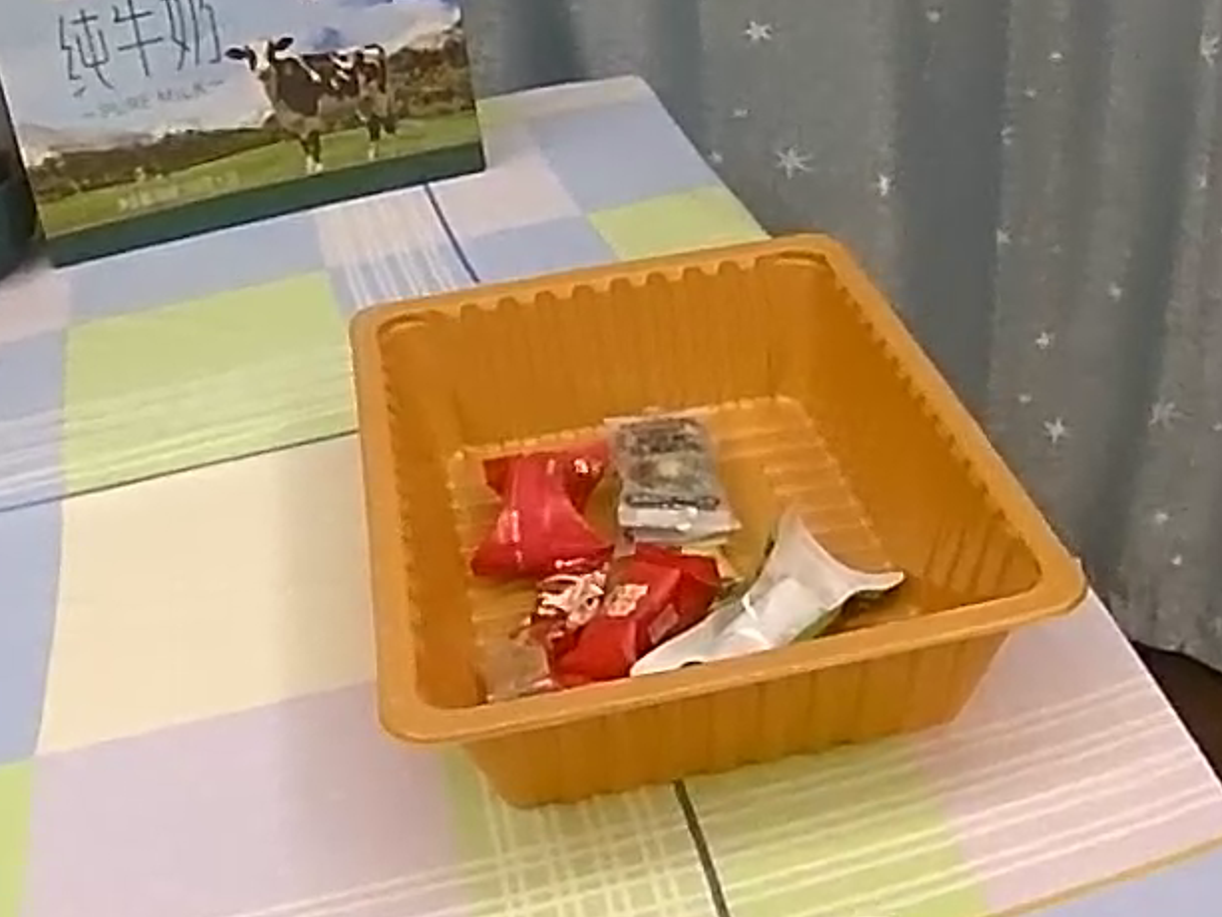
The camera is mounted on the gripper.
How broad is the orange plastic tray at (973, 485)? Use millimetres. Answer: About 216 mm
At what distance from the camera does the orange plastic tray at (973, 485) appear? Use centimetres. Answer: About 47.3 cm
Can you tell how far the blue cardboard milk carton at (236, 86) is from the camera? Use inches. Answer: About 33.1 in
